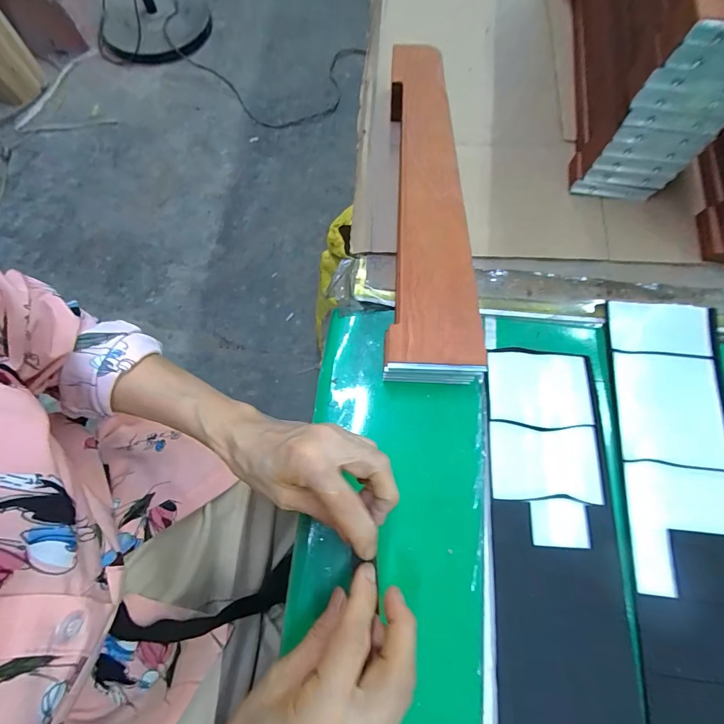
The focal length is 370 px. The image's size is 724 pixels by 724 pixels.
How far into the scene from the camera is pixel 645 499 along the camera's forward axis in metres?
0.305

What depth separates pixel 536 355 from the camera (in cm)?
34.7

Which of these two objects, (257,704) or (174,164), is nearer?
(257,704)

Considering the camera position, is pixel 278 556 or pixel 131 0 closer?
pixel 278 556

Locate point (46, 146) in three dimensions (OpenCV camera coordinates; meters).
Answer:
(-1.126, -0.768, 1.337)

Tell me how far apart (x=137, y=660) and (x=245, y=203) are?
49.23 inches

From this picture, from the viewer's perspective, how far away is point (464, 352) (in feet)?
1.000

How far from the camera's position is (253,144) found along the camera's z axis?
1.321 m

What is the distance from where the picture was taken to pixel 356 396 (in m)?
0.341

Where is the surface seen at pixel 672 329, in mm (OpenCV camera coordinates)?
(287, -30, 346)

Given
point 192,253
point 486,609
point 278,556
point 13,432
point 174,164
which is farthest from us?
point 174,164

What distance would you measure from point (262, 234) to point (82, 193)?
63.9 centimetres

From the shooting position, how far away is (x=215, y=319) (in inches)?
43.63

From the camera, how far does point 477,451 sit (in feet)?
1.053

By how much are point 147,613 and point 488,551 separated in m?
0.276

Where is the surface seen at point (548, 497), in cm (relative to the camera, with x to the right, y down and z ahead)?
(15.1, 11.0, 30.3)

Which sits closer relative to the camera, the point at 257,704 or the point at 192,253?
the point at 257,704

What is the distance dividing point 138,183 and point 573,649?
1.628m

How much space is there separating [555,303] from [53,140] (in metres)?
1.785

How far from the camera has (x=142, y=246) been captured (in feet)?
3.951

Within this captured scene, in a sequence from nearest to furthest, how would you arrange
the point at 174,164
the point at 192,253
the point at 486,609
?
the point at 486,609 → the point at 192,253 → the point at 174,164

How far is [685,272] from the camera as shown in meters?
0.373

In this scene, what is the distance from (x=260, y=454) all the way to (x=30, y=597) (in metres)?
0.119
